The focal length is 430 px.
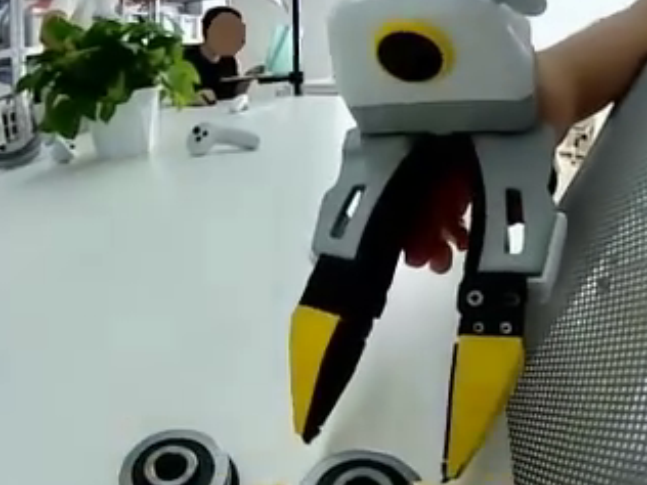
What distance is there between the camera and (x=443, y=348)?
218 mm

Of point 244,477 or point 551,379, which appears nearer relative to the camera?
point 244,477

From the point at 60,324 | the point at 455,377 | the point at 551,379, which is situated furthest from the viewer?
the point at 60,324

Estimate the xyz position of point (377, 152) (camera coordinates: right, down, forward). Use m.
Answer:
(0.022, -0.039, 0.181)

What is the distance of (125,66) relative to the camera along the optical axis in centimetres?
65.8

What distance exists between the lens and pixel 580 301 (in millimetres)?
187

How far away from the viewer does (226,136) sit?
718 millimetres

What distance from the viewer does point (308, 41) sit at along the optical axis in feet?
17.046

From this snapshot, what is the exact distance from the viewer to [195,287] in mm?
287

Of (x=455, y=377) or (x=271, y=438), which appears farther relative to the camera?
(x=271, y=438)

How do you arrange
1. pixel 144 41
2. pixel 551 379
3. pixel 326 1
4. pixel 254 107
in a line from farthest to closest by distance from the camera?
pixel 326 1
pixel 254 107
pixel 144 41
pixel 551 379

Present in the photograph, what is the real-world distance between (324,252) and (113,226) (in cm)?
32.5

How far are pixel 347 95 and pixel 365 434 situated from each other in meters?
0.138

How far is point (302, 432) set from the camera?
0.481 ft

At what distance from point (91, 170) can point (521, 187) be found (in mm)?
754

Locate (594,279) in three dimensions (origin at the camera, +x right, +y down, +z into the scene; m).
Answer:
(0.134, 0.015, 0.184)

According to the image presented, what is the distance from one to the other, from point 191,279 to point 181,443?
0.552 ft

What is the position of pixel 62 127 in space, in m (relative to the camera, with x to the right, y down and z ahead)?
(-0.488, -0.226, 0.685)

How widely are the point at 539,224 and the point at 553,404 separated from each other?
9.5 centimetres

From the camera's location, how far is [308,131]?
0.901 meters

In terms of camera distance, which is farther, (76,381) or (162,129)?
(162,129)

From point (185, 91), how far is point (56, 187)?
285 millimetres

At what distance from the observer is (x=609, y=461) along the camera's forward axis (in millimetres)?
125
